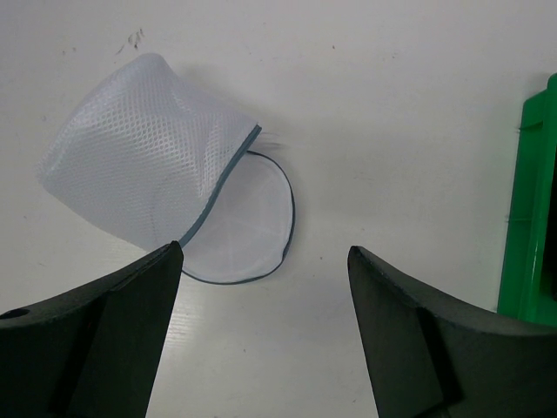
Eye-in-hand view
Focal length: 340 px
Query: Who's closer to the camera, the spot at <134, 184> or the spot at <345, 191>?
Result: It looks like the spot at <134, 184> is nearer.
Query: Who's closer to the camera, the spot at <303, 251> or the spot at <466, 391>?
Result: It looks like the spot at <466, 391> is nearer.
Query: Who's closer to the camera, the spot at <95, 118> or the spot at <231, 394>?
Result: It looks like the spot at <95, 118> is nearer.
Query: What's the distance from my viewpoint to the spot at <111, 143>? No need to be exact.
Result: I'd estimate 0.26 m.
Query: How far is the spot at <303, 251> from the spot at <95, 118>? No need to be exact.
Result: 0.26 m
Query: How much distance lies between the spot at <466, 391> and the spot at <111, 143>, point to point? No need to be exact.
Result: Around 0.27 m.
